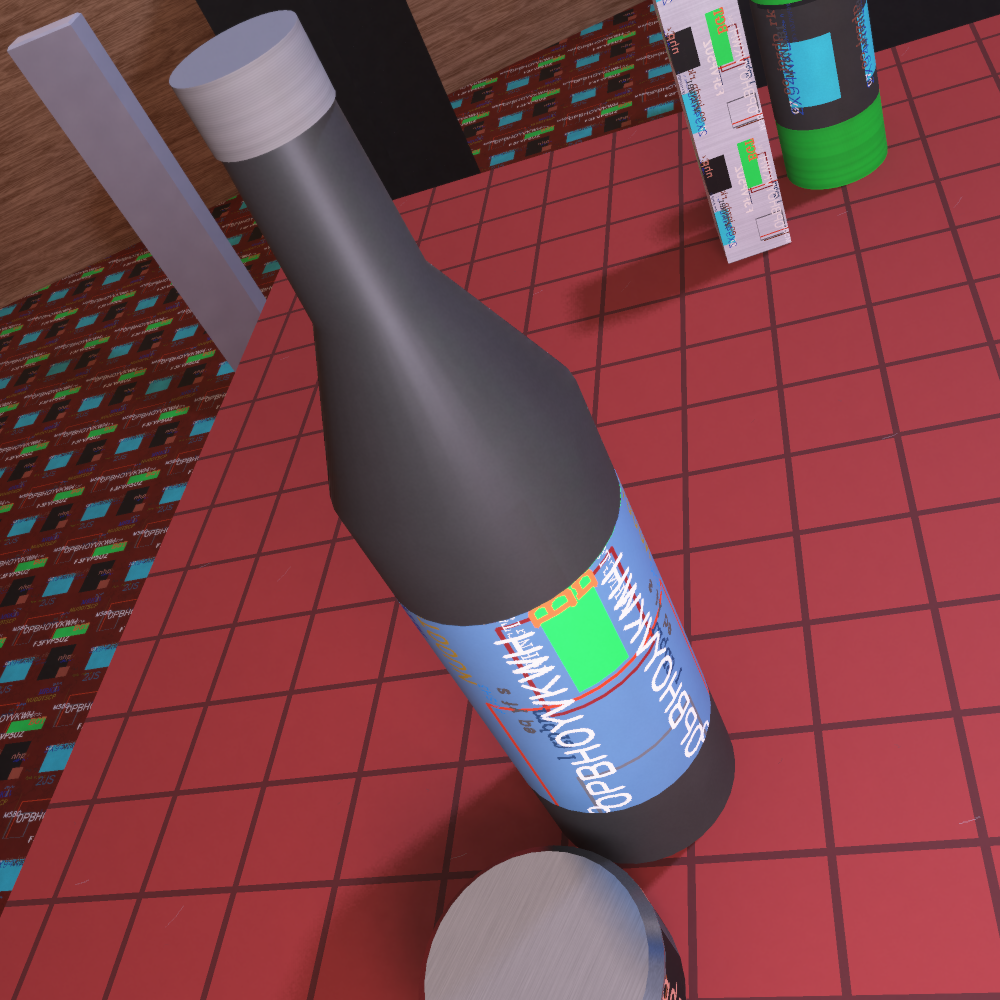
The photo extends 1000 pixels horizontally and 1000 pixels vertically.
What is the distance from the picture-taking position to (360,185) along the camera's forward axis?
9.18 inches

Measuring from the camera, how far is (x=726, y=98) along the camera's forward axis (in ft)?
1.807

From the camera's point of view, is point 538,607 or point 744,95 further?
point 744,95

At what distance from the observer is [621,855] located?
1.269ft

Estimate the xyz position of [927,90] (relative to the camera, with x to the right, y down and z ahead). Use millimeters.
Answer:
(269, -258, 666)

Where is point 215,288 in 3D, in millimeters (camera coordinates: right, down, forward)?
(-547, -407, 2035)

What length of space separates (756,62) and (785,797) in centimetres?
178.1

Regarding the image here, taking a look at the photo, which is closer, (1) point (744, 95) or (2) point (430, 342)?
(2) point (430, 342)

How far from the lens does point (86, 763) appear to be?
1.757 feet

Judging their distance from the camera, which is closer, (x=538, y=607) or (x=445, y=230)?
(x=538, y=607)

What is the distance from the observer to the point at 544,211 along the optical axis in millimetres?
743

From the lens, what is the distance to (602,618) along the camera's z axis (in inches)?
11.94

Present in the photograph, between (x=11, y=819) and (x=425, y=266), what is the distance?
182.2 cm

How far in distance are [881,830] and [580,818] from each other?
0.340ft

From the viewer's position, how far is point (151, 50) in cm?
297.8

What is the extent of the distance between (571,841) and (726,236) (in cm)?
36.2

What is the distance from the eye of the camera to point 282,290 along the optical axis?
0.811 m

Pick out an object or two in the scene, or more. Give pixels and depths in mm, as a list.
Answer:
- bottle [470, 472]: 261 mm
